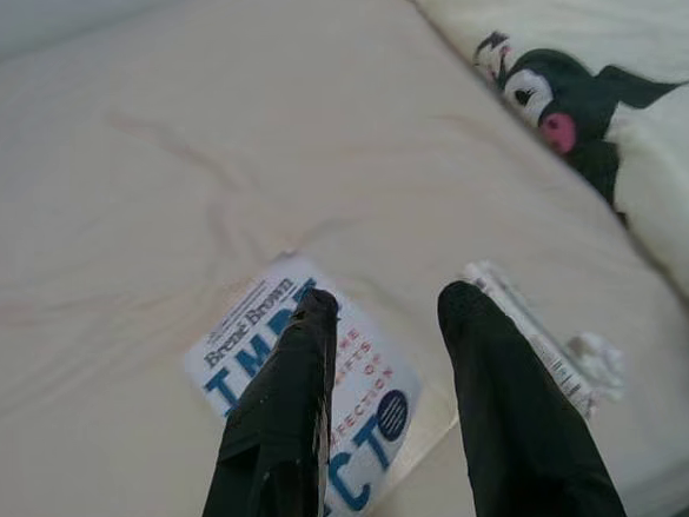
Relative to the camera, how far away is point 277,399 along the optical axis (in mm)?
68

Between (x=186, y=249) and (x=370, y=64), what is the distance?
329 mm

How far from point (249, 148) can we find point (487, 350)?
0.523 m

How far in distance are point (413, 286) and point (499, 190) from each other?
5.22 inches

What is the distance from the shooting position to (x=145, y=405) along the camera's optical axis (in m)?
0.408

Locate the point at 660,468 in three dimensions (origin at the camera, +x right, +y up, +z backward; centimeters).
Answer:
(21.6, -14.4, -33.1)

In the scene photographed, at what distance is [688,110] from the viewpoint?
0.423 m

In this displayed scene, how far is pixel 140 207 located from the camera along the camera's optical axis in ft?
1.770

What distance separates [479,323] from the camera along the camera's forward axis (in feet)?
0.283

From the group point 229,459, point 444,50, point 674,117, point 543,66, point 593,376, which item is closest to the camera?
point 229,459

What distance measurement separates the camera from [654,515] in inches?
13.68

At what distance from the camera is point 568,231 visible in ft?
1.411

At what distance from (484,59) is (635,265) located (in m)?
0.276

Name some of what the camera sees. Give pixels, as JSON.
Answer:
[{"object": "book", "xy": [363, 377]}]

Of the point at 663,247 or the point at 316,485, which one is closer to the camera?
the point at 316,485

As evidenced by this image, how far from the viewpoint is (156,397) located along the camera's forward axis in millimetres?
410

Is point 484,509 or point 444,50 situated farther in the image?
point 444,50

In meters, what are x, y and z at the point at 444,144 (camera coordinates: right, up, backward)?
(0.106, 0.121, -0.513)
